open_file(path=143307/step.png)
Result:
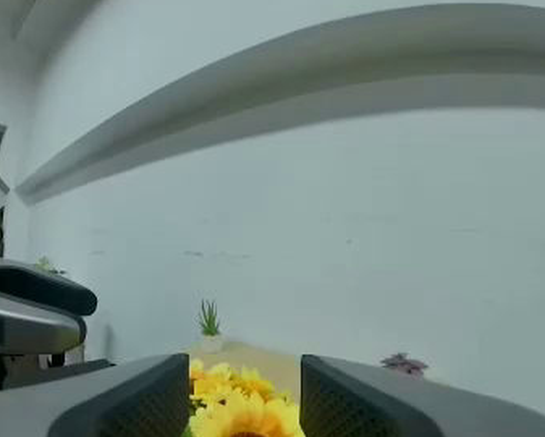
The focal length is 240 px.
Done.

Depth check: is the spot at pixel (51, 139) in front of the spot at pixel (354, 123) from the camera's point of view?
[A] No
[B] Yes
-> [A]
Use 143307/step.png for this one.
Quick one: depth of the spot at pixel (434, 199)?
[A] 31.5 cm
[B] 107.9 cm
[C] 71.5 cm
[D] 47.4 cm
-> [D]
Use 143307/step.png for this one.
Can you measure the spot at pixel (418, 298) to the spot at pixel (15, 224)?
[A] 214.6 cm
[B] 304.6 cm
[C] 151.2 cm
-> [B]
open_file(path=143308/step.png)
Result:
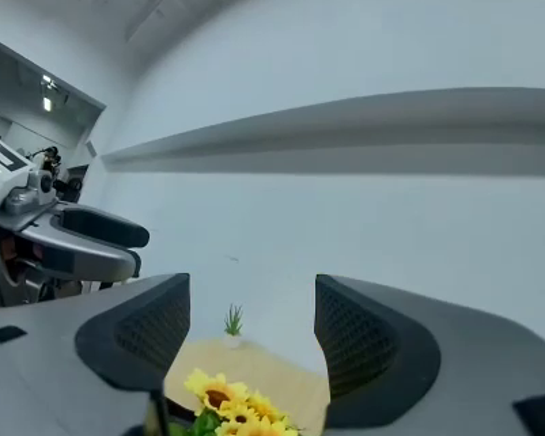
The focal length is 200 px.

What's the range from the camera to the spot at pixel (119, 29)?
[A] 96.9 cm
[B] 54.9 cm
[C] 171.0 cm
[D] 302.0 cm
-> [C]
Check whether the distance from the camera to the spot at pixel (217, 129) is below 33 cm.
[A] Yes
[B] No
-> [B]
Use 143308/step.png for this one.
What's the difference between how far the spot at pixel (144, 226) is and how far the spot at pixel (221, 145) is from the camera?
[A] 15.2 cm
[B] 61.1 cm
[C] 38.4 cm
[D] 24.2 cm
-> [D]
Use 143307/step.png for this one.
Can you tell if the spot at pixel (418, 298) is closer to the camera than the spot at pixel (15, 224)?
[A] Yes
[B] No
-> [A]
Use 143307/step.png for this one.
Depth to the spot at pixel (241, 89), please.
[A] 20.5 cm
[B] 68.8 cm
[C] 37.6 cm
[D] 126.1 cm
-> [B]
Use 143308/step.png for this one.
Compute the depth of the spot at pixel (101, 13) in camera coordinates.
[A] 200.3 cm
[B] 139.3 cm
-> [B]
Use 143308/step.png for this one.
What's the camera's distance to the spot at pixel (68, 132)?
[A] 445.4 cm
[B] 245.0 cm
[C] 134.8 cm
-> [A]
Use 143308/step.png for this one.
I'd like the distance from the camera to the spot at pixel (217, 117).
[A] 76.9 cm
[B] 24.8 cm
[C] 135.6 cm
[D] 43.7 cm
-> [A]
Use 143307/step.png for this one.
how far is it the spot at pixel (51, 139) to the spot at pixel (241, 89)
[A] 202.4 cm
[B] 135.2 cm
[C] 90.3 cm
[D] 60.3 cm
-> [B]
